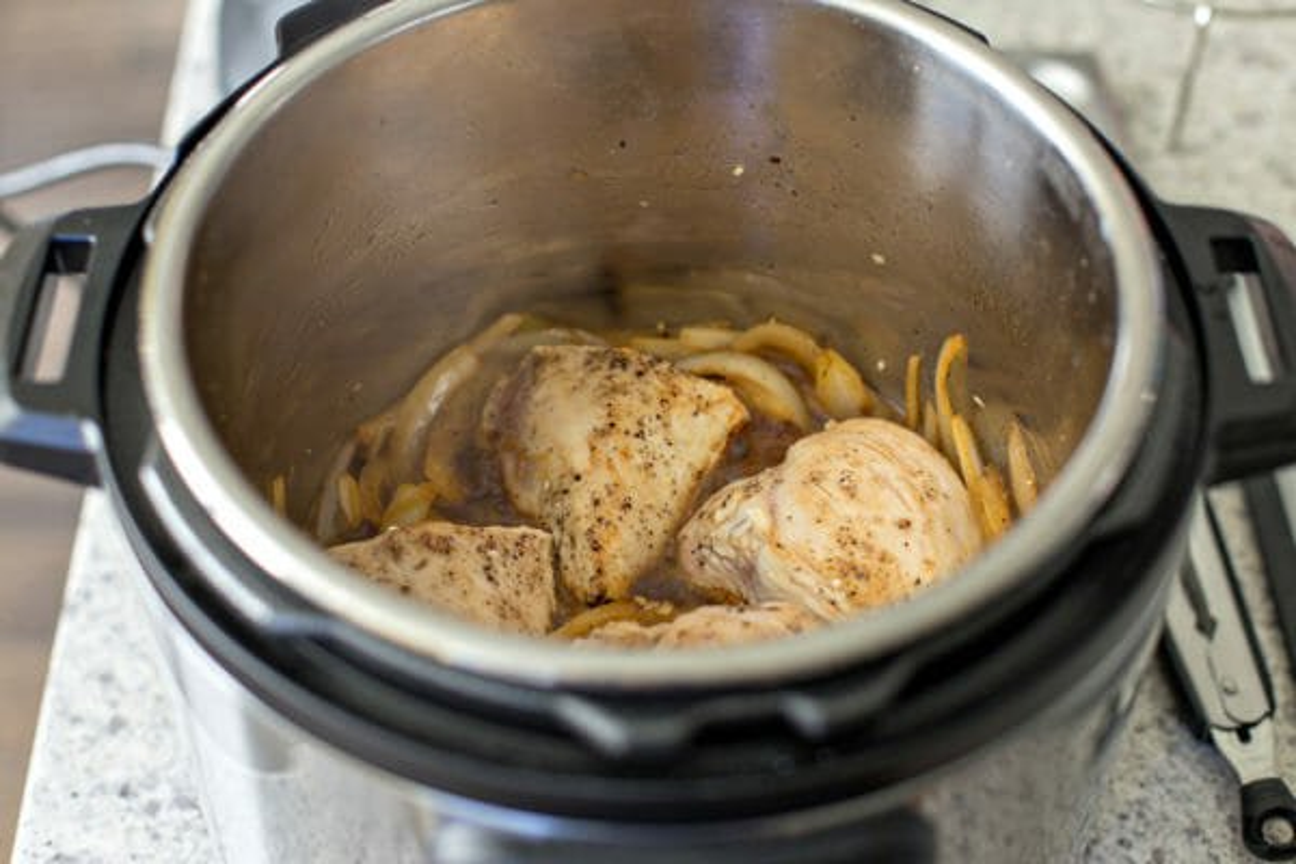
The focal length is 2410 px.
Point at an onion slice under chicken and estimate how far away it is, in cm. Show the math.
Location: (752, 383)
Opposite edges: (685, 357), (808, 413)
Size in the image = √((808 − 685)² + (413 − 357)²) = 135 px
True size ≈ 4.1 cm
Distance = focal length × true size / size in the image = 2410 × 4.1 / 135 = 73.2 cm
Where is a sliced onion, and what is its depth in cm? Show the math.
Location: (437, 394)
Opposite edges: (389, 474), (510, 314)
Size in the image = √((510 − 389)² + (474 − 314)²) = 201 px
True size ≈ 6.0 cm
Distance = focal length × true size / size in the image = 2410 × 6.0 / 201 = 71.9 cm
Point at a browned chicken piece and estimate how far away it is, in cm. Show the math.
Location: (837, 523)
Opposite edges: (679, 554), (966, 497)
Size in the image = √((966 − 679)² + (554 − 497)²) = 293 px
True size ≈ 7.9 cm
Distance = focal length × true size / size in the image = 2410 × 7.9 / 293 = 65.0 cm
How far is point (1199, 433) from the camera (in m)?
0.56
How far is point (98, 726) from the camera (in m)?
0.73
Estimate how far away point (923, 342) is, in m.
0.71
